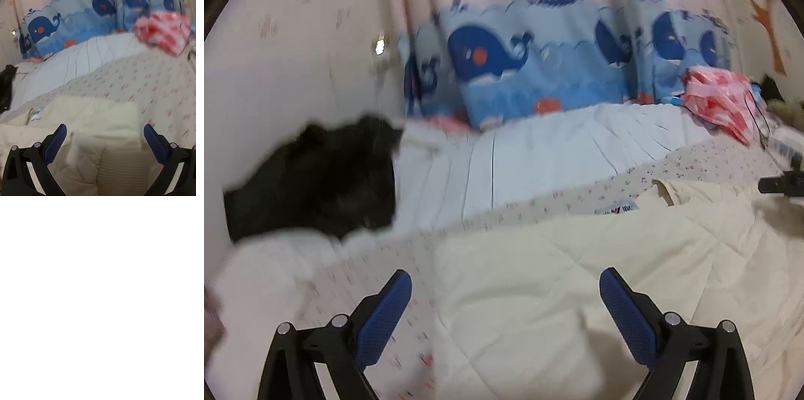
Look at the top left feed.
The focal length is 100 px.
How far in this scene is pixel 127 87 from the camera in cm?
22.7

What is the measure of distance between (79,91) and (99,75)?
8.3 cm

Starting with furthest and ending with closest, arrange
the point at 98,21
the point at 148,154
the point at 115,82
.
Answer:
1. the point at 98,21
2. the point at 115,82
3. the point at 148,154

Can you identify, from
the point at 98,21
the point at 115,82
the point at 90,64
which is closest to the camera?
the point at 115,82

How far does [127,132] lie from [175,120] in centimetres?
9.4

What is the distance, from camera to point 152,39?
1.045 ft

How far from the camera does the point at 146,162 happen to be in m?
0.108

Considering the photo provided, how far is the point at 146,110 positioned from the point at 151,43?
14.00 inches

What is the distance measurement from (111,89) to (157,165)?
7.83 inches

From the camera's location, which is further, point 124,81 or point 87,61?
point 87,61

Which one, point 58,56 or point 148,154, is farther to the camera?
point 58,56

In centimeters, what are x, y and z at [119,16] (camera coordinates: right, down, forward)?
(13.1, -53.6, 44.7)

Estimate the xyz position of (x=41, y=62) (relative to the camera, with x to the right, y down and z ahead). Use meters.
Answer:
(-0.458, -0.283, 0.640)

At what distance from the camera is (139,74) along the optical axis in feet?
0.798

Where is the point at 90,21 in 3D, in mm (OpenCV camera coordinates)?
(-64, -553, 533)

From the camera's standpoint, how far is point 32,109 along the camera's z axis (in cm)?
31.3

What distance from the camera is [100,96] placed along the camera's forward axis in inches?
9.28

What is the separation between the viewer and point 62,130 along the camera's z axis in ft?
0.336

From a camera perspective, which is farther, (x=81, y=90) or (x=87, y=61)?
(x=87, y=61)

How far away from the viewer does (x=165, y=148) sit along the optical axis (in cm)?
5.6

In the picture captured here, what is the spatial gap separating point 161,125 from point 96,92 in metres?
0.171

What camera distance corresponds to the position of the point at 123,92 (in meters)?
0.221

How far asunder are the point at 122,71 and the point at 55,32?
2.061ft
